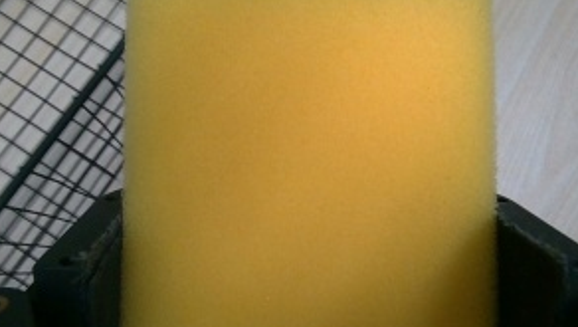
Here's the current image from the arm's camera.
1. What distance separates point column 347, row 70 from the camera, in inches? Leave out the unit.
2.9
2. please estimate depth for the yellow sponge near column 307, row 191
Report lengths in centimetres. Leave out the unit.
7.2
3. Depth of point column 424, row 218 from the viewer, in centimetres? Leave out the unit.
7.5
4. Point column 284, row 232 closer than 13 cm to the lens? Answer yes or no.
Yes
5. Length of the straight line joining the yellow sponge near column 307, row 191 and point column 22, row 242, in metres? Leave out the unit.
0.179
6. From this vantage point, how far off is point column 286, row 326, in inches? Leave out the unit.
2.8
